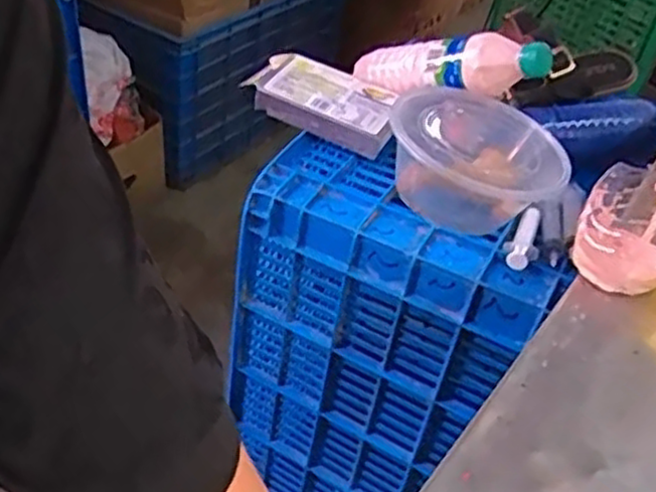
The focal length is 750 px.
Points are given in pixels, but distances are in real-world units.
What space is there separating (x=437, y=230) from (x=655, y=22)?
1008 millimetres

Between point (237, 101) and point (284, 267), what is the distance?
1173 millimetres

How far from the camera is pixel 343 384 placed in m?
0.846

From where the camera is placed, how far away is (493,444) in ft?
1.347

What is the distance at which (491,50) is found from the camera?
77.4cm

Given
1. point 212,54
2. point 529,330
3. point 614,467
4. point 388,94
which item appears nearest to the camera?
point 614,467

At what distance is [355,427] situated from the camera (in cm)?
86.9

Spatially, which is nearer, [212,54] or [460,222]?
[460,222]

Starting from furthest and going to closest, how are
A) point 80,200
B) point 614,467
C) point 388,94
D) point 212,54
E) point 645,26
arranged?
point 212,54
point 645,26
point 388,94
point 614,467
point 80,200

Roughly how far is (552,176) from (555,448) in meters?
0.393

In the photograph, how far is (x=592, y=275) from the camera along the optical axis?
1.712ft

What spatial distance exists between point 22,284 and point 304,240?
1.823ft

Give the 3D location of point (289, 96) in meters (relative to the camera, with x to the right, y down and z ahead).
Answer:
(-0.043, -0.163, 0.815)

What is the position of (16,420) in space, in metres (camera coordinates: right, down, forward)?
(-0.092, 0.052, 0.213)

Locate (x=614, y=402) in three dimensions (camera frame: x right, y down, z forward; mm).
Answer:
(161, 89, 442)

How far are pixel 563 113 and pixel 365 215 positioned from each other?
0.907 ft

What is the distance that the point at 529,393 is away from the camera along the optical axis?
0.440 meters

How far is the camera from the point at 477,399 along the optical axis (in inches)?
29.57

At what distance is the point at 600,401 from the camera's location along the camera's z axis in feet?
1.451

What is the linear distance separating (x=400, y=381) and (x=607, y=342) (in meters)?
0.333

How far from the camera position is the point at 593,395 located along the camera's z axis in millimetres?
444

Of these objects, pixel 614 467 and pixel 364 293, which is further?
pixel 364 293

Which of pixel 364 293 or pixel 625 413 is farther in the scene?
pixel 364 293
